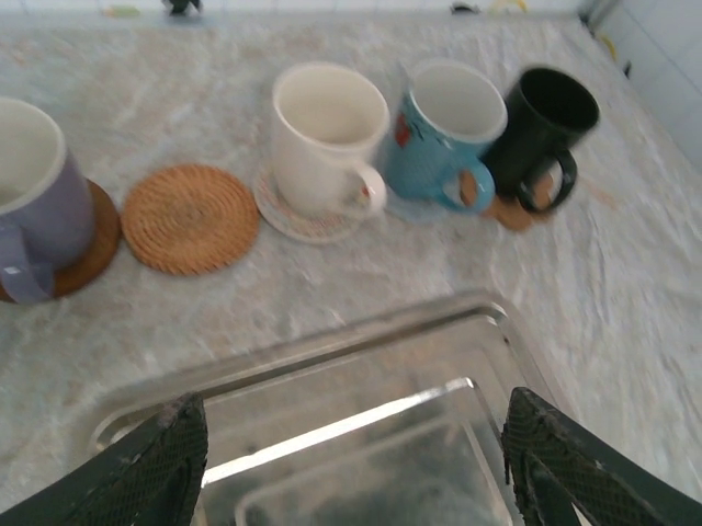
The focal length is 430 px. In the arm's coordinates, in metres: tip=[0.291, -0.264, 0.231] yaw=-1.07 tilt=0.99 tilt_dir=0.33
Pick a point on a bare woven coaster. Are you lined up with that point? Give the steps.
Bare woven coaster: pixel (190, 217)
Spot straight below the gripper: (271, 465)
Offset right in the image: about -0.081 m
Offset up in the image: about 0.185 m
Image right, in the arm's axes = (cos(yaw), sin(yaw)) = (cos(-1.07), sin(-1.07)) = (0.480, -0.877)
Image up, in the arm's axes = (-sin(yaw), cos(yaw)) = (0.877, 0.480)
Move = offset right * image right + offset up * image up = -0.081 * (0.480, -0.877) + 0.185 * (0.877, 0.480) = (0.123, 0.160) m
New position = tip + move = (0.291, -0.264) + (0.123, 0.160) = (0.414, -0.104) m
Length of the move = sqrt(0.123^2 + 0.160^2) = 0.202 m
Lined up (within 0.02 m)? 0.202 >= 0.02, so no
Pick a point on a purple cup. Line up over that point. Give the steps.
Purple cup: pixel (33, 192)
Spot straight below the gripper: (271, 465)
Offset right in the image: about -0.150 m
Offset up in the image: about 0.131 m
Image right, in the arm's axes = (cos(yaw), sin(yaw)) = (cos(-1.07), sin(-1.07)) = (0.480, -0.877)
Image up, in the arm's axes = (-sin(yaw), cos(yaw)) = (0.877, 0.480)
Move = offset right * image right + offset up * image up = -0.150 * (0.480, -0.877) + 0.131 * (0.877, 0.480) = (0.043, 0.194) m
New position = tip + move = (0.291, -0.264) + (0.043, 0.194) = (0.334, -0.070) m
Length of the move = sqrt(0.043^2 + 0.194^2) = 0.199 m
Lined up before the move (within 0.02 m)? 0.199 >= 0.02, so no
